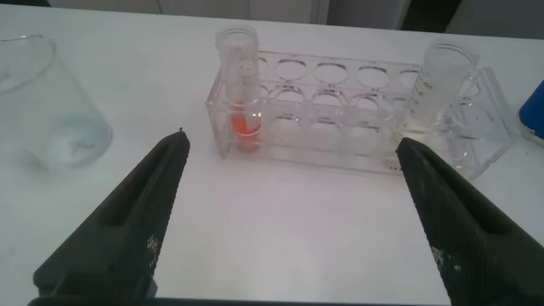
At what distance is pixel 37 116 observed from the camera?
0.220m

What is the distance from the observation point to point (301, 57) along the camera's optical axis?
255 mm

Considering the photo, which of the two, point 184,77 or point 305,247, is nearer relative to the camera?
point 305,247

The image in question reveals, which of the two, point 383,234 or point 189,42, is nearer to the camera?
point 383,234

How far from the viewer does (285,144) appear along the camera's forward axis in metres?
0.278

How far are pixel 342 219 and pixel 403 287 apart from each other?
6.7 cm

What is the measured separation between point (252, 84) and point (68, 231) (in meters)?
0.203

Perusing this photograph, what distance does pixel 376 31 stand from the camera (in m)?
0.384

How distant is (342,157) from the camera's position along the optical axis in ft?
0.894

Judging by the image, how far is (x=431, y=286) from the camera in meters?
0.210

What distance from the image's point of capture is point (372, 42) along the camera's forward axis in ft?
1.225

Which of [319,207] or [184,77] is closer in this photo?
[319,207]

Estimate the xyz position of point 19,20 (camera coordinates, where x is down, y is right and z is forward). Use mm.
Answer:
(-203, -375, 411)

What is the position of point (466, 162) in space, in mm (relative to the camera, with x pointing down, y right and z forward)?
(6, 177, 246)

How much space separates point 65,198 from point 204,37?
0.259 meters

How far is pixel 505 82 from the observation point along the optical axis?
0.334 meters

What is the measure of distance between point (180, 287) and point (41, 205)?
0.156 m

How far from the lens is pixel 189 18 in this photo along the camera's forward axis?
1.322ft

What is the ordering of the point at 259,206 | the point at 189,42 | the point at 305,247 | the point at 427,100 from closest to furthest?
the point at 427,100, the point at 305,247, the point at 259,206, the point at 189,42

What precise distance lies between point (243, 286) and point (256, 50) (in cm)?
18.0

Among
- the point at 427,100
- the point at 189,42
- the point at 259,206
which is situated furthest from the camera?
the point at 189,42

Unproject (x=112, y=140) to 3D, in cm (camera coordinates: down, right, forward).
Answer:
(-1.6, -16.6, 28.9)

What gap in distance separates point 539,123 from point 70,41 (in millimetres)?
568
